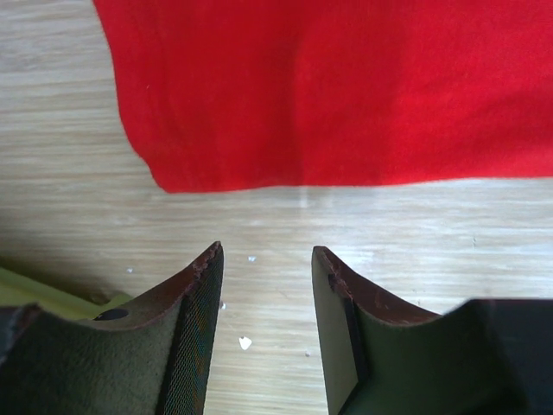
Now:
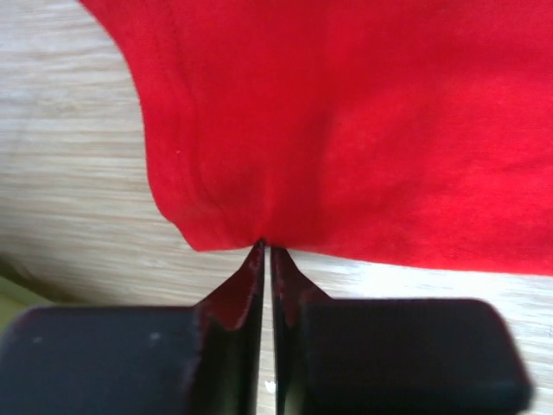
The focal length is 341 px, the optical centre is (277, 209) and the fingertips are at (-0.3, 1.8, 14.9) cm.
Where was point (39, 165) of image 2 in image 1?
[4, 124]
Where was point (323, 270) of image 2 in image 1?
[284, 206]
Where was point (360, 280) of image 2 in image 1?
[318, 212]
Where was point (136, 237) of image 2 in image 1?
[106, 194]
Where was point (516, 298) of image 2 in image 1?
[445, 212]
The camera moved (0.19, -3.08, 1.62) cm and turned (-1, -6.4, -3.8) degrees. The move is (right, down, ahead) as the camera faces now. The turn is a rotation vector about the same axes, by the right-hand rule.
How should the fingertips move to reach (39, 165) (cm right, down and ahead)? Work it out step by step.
Match in image 1: (4, 124)
Lens distortion: small
With the camera's turn undone = (4, 124) rotated by (1, 6.4, 3.8) degrees = (66, 109)
Shift in y = 109 − 165 = -56 px
Pixels from centre = 109 − 209 = -100 px
Depth = (focal length × move down − pixels from centre × move ahead) ÷ shift = (341 × (-3.08) − (-100) × 1.62) ÷ (-56) = (-1050.28 − (-162)) ÷ (-56) = -888.28 ÷ (-56) = 15.9 cm
Right of the camera ≈ -11.3 cm
Down from the camera ≈ -2.1 cm
Offset = (right, down, depth) − fingertips = (-11.3, -2.1, 15.9) − (-0.3, 1.8, 14.9) = (-11.0, -3.9, 1.0) cm
Would the fingertips close on that exact spot? no
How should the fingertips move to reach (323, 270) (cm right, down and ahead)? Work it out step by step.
Match in image 1: (284, 206)
Lens distortion: small
With the camera's turn undone = (284, 206) rotated by (1, 6.4, 3.8) degrees = (323, 202)
Shift in y = 202 − 270 = -68 px
Pixels from centre = 202 − 209 = -7 px
Depth = (focal length × move down − pixels from centre × move ahead) ÷ shift = (341 × (-3.08) − (-7) × 1.62) ÷ (-68) = (-1050.28 − (-11.34)) ÷ (-68) = -1038.94 ÷ (-68) = 15.3 cm
Right of the camera = (x − centre x) × depth ÷ focal length = (323 − 277) × 15.3 ÷ 341 = 2.1 cm
Down from the camera = (y − centre y) × depth ÷ focal length = (270 − 209) × 15.3 ÷ 341 = 2.7 cm
Offset = (right, down, depth) − fingertips = (2.1, 2.7, 15.3) − (-0.3, 1.8, 14.9) = (2.4, 0.9, 0.4) cm
Would the fingertips close on that exact spot? maybe
